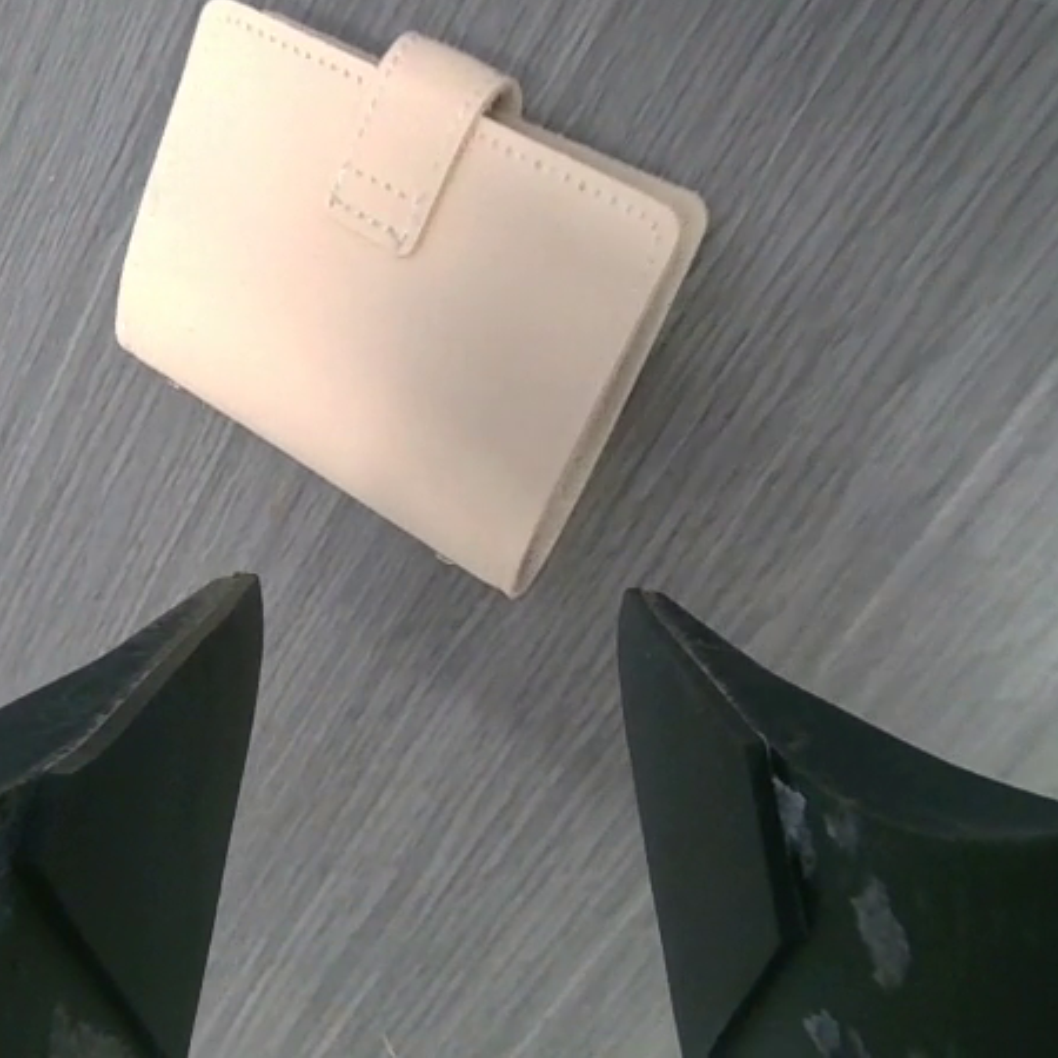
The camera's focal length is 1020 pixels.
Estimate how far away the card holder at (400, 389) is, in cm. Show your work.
True size: about 8.1 cm
Opposite edges: (281, 449), (495, 70)
Size in the image = sqrt((495 - 281)^2 + (449 - 70)^2) = 435 px
Depth = focal length * true size / size in the image = 1020 * 8.1 / 435 = 19.0 cm
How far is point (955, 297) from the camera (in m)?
0.17
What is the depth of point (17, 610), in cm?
25.9
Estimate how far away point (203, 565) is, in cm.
23.4
